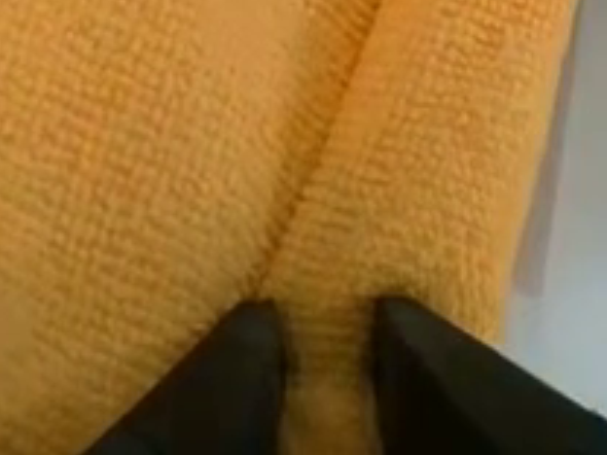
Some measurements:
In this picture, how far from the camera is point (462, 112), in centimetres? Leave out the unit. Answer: 11.8
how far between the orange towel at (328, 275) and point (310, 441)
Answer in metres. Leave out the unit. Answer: 0.018
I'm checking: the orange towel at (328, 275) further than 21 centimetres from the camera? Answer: No
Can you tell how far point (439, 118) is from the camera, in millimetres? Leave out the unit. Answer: 117
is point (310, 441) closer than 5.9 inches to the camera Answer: Yes
